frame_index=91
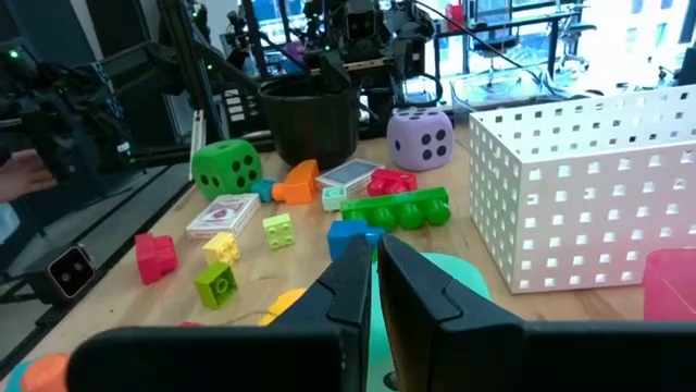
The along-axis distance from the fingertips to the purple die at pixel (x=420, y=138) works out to forty-three centimetres.
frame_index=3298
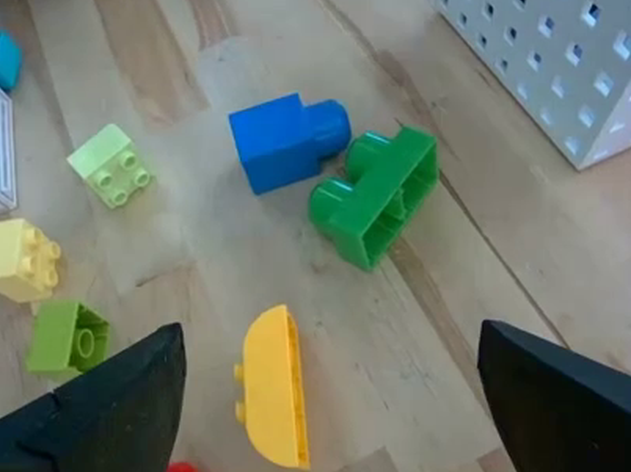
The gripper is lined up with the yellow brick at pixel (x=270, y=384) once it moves two centimetres to the left and six centimetres down.
